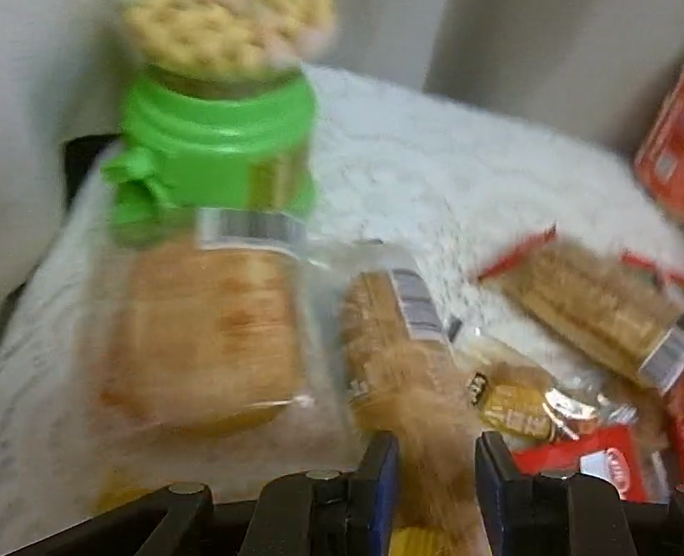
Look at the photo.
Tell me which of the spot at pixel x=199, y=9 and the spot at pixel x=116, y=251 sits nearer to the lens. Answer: the spot at pixel x=199, y=9
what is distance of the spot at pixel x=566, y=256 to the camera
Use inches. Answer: about 10 inches
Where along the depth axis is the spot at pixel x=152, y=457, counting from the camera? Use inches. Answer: about 7 inches
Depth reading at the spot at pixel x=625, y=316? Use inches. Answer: about 9 inches
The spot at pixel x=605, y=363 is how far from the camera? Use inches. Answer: about 9 inches
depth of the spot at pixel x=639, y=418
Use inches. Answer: about 9 inches
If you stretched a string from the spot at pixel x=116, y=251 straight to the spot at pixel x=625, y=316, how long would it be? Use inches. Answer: about 8 inches
